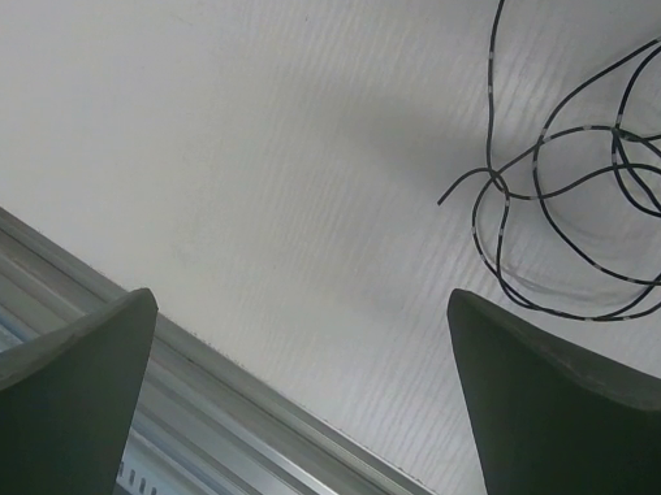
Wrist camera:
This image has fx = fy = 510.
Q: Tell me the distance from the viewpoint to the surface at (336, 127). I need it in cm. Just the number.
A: 23.7
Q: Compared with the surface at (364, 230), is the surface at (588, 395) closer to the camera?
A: Yep
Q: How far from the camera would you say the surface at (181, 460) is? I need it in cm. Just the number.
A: 34.2
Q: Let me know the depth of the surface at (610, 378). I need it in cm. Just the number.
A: 8.6
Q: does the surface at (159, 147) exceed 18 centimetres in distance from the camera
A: Yep
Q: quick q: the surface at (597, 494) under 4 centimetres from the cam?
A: Nope
